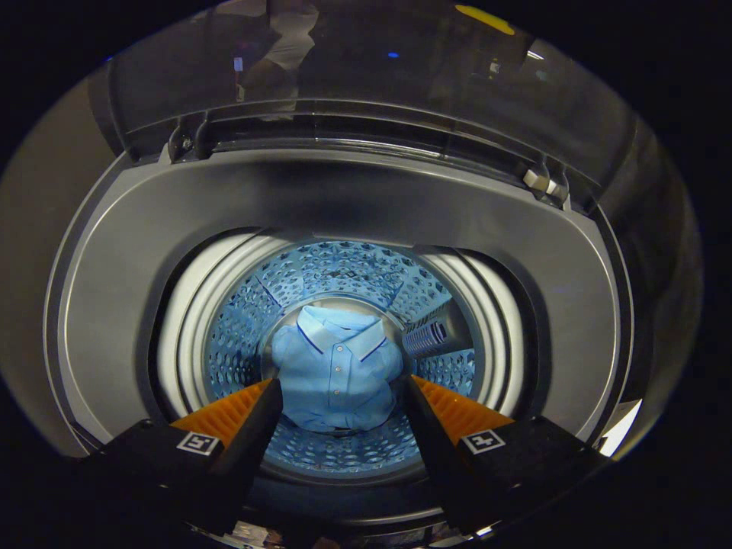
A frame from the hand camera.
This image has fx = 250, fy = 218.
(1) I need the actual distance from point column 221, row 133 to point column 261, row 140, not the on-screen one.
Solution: about 3.0 centimetres
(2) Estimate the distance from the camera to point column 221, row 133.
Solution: about 11.6 centimetres
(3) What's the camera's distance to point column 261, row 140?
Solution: about 12.5 centimetres
